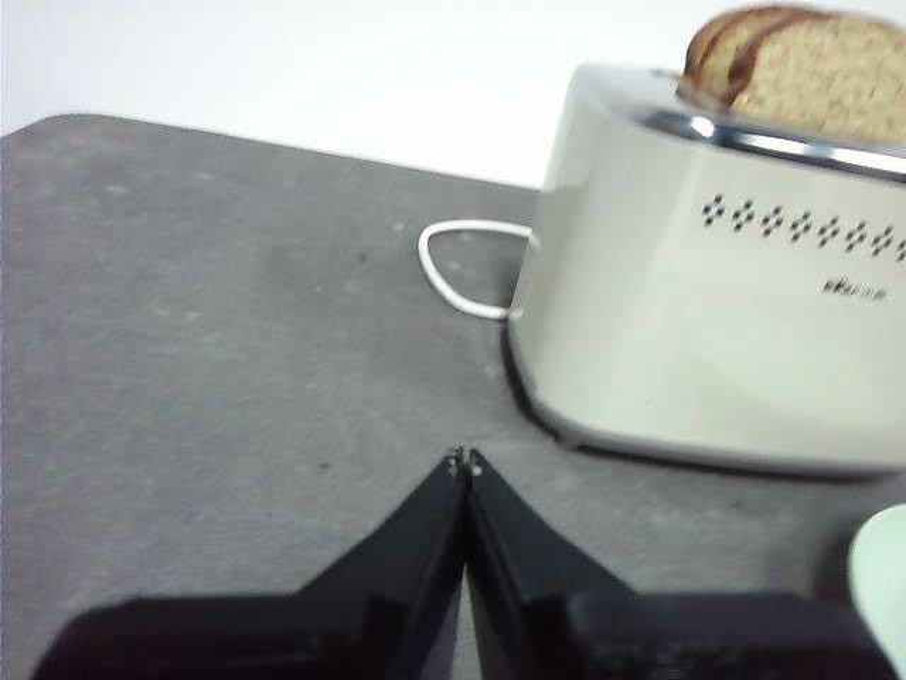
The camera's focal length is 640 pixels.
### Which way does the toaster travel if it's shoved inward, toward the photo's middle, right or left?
left

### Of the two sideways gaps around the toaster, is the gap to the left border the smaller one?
no

